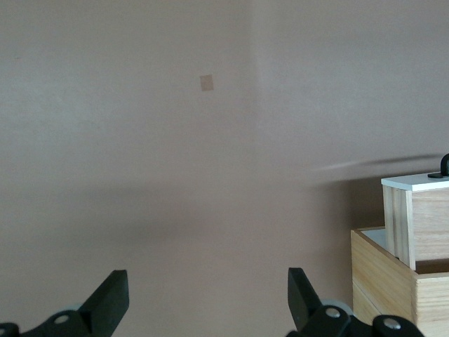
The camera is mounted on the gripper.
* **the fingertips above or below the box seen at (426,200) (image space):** below
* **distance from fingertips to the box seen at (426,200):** 43.2 cm
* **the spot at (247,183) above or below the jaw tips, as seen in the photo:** above
